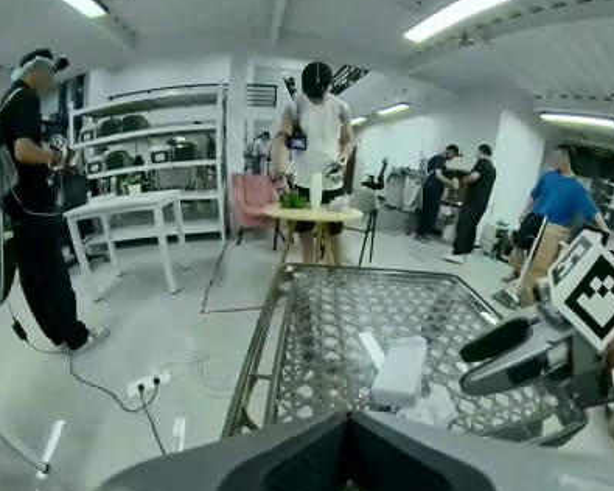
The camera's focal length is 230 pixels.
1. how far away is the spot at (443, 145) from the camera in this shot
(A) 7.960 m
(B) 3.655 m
(B) 3.655 m
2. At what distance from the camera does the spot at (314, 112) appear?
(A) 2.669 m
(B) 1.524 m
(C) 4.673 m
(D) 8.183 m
(B) 1.524 m
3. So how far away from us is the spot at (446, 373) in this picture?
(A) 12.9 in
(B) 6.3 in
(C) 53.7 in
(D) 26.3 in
(A) 12.9 in
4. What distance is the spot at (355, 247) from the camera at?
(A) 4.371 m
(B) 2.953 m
(B) 2.953 m
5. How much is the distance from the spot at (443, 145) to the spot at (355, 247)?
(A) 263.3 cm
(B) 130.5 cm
(A) 263.3 cm
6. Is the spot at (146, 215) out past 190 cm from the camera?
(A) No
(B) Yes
(B) Yes
